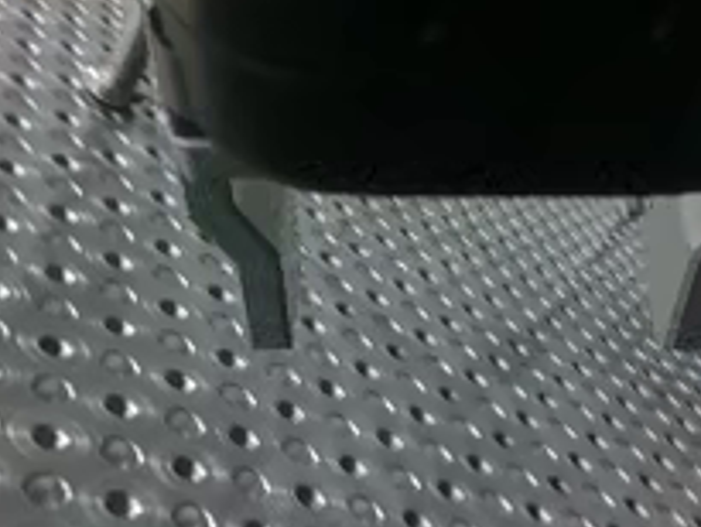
Is it point (463,296) or point (603,480) that's farther from the camera?
Point (463,296).

Need the closer of point (343,374) and point (5,272) to the camera.
Point (5,272).

Could you estimate how far point (606,340) is from the camera? (in cm)
Roughly 39.6 cm.

Checking: how far is point (29,473) from my camera right now? (in cm)
Roughly 19.0 cm.

What's the camera's distance to point (39,193)? (in cm)
Roughly 27.2 cm.

Taking depth into account, what's the distance between point (39,193) and point (343,374)? (in cm)
Roughly 9.1 cm.

